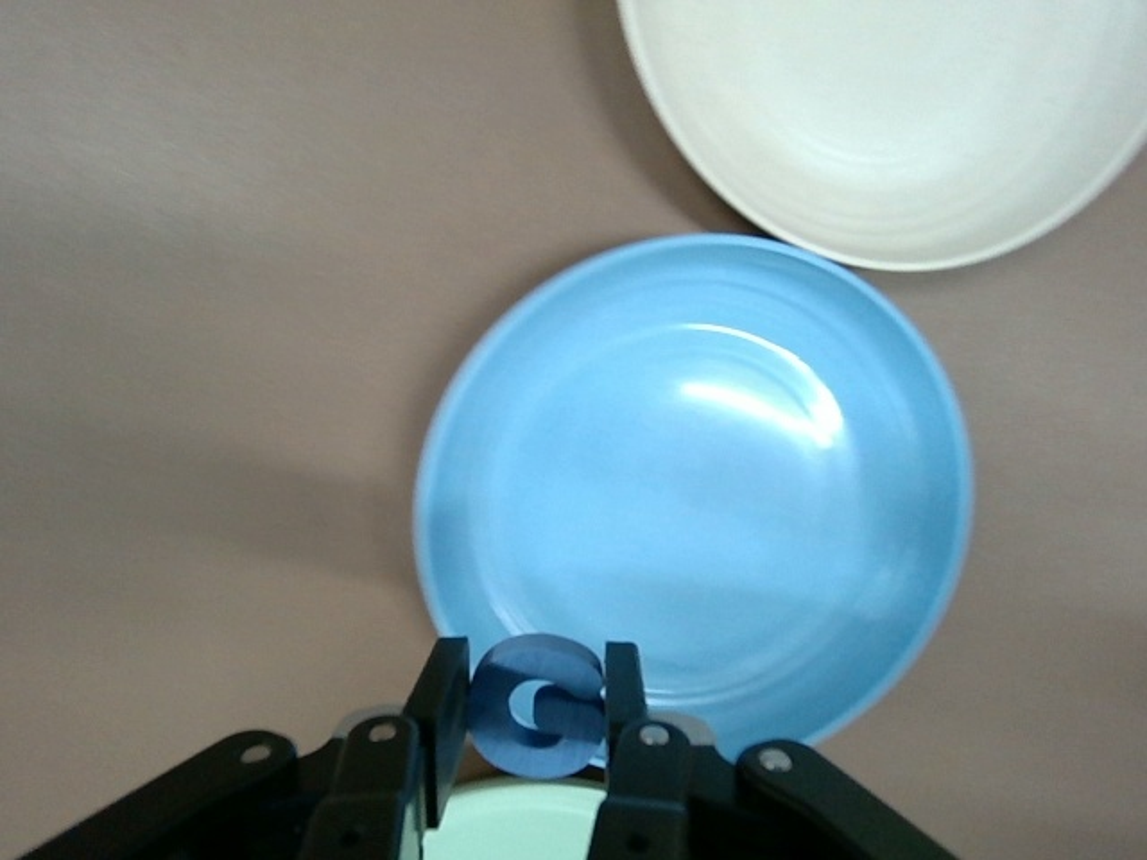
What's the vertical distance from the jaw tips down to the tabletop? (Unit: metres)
The tips are 0.104 meters up.

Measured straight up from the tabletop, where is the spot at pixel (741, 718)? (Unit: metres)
It's 0.018 meters up.

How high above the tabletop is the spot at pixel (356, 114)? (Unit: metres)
It's 0.000 meters up.

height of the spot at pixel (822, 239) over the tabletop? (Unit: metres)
Its height is 0.017 meters.

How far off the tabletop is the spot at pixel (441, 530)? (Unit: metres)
Its height is 0.020 meters.

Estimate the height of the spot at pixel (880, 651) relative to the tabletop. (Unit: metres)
It's 0.023 meters up.

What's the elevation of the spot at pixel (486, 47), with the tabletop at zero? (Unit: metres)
Its height is 0.000 meters.

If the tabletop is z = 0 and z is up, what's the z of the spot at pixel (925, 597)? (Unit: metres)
It's 0.026 meters up.

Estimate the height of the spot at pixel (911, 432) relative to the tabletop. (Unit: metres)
Its height is 0.018 meters.

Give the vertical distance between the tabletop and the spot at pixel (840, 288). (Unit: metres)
It's 0.023 meters up.

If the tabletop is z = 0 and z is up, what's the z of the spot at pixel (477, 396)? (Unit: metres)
Its height is 0.019 meters.

